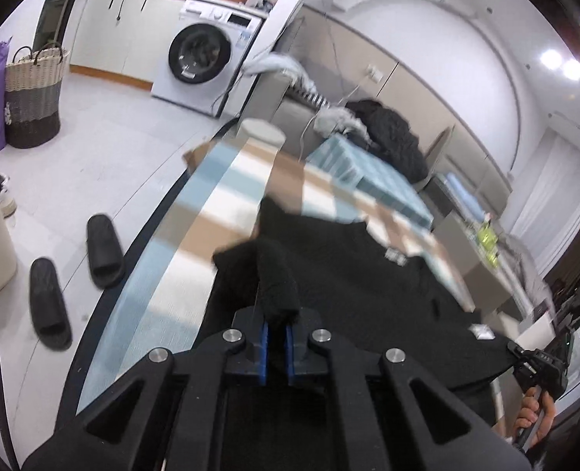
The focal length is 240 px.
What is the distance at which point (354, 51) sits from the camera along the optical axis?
5.739 ft

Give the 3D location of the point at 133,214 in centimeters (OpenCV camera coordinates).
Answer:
(-60.0, -7.6, 77.5)

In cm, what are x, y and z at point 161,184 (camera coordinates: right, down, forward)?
(-58.6, -23.2, 95.8)

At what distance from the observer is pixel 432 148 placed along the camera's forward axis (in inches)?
94.90

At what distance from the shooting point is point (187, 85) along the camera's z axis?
1.461 m

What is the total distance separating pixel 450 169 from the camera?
2427mm

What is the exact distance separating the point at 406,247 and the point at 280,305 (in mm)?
489

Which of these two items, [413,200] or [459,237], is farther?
[413,200]

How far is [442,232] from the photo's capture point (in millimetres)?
1018

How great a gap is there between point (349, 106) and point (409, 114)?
1031 mm

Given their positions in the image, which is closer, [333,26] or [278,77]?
[278,77]

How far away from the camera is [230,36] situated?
4.055ft

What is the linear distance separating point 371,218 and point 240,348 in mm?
484

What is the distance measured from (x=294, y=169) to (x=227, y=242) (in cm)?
28.0

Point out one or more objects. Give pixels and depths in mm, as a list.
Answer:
- table [206, 223]: 265 mm

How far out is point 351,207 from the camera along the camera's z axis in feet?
1.618

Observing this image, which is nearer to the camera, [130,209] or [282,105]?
[130,209]

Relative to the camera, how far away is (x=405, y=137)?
1.598 metres
